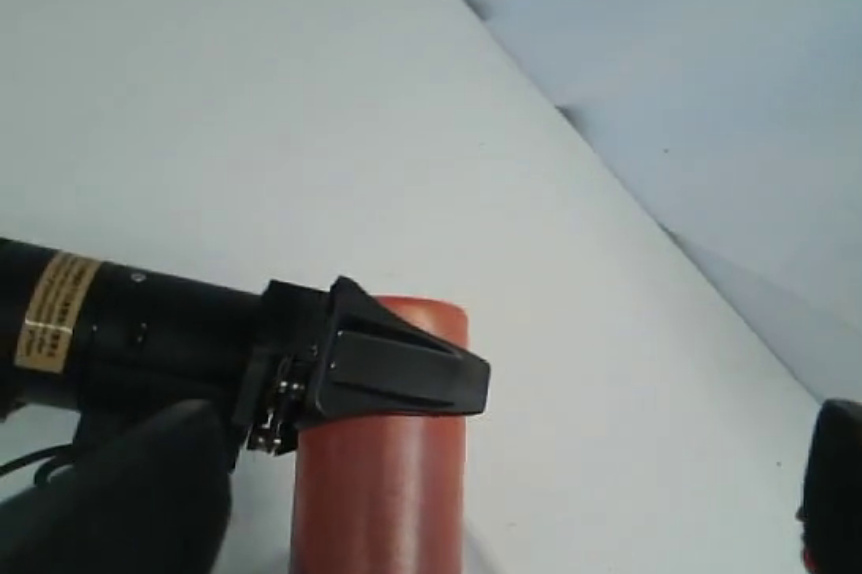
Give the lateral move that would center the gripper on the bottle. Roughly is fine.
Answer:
Looks like 2 inches left.
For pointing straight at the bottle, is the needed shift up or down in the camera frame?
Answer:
Move the hand down.
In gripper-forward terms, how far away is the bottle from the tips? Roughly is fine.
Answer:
The bottle is 6 inches ahead.
